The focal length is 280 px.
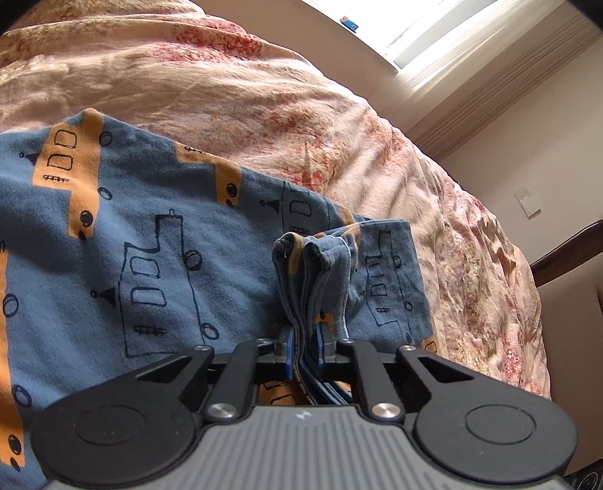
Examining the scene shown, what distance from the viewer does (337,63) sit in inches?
49.14

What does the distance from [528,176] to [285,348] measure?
1.618m

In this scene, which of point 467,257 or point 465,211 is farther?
point 465,211

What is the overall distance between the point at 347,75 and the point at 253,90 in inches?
56.82

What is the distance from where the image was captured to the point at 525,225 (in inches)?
41.72

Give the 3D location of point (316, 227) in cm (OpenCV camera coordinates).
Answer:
(0.8, -2.5, 20.0)

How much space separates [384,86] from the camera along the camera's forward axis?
4.467 ft

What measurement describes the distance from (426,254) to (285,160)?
21.3 cm

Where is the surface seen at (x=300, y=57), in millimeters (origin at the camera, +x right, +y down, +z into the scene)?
(-7, -294, 324)

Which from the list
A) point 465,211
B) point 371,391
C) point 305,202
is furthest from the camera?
point 465,211

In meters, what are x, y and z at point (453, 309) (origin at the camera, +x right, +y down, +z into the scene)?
(0.198, 0.063, 0.333)

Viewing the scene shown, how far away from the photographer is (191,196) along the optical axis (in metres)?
0.155

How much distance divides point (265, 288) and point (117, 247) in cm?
8.6

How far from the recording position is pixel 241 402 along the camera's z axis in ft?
0.213

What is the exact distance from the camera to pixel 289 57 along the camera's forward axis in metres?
0.309

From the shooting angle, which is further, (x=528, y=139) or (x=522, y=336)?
(x=528, y=139)

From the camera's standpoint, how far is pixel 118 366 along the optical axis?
0.096 meters

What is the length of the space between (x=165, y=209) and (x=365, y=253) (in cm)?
14.8

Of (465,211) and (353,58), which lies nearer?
(465,211)

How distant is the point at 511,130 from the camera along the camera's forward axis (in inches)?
47.40

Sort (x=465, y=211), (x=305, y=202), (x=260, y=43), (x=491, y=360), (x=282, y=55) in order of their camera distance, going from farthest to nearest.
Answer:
1. (x=465, y=211)
2. (x=491, y=360)
3. (x=282, y=55)
4. (x=260, y=43)
5. (x=305, y=202)

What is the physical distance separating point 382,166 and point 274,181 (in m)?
0.215

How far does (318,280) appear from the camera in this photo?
0.459 ft
